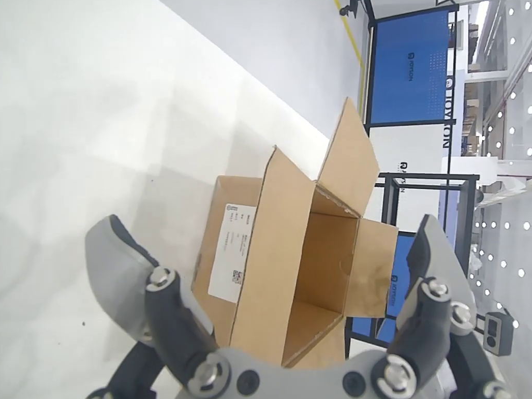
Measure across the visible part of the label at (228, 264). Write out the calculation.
Real size ≈ 12.9 cm
Edges: (222, 298), (241, 205)
Size in pixels = √((241 - 222)² + (298 - 205)²) = 95 px
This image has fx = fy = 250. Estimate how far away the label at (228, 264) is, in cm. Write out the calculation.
Distance from the camera = focal length × real size / size in pixels = 250 × 12.9 / 95 = 33.9 cm
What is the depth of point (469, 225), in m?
1.01
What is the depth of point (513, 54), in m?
4.02
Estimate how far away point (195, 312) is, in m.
0.08
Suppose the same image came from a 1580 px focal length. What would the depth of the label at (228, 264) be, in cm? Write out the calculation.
Distance from the camera = focal length × real size / size in pixels = 1580 × 12.9 / 95 = 214.5 cm
